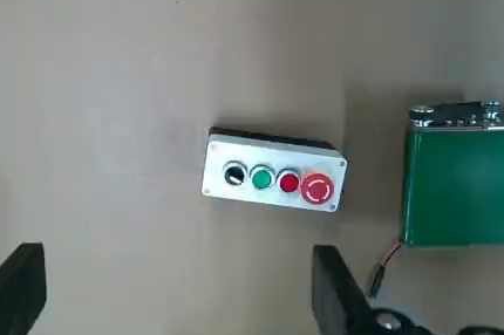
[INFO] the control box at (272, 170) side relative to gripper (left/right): right
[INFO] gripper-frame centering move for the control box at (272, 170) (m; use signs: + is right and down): 0.082, 0.078
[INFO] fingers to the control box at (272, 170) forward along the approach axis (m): 0.389
